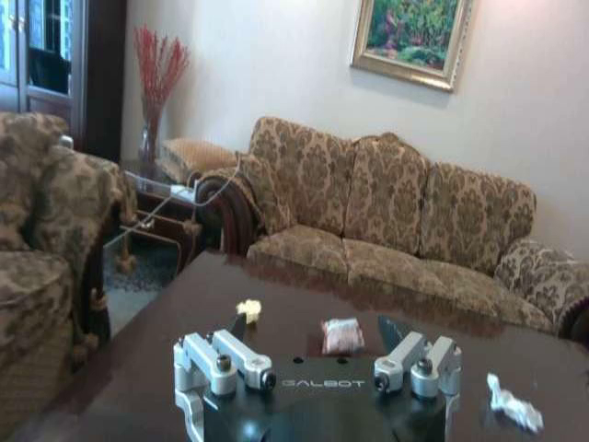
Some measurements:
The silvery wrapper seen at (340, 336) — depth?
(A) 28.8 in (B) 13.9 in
A
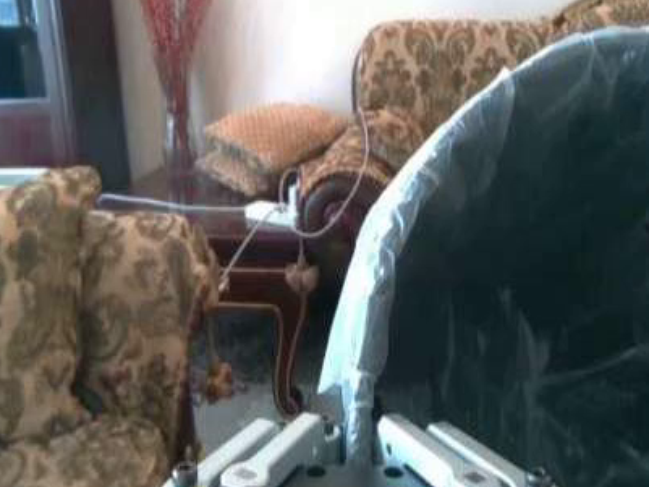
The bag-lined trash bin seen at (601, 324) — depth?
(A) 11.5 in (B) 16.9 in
A
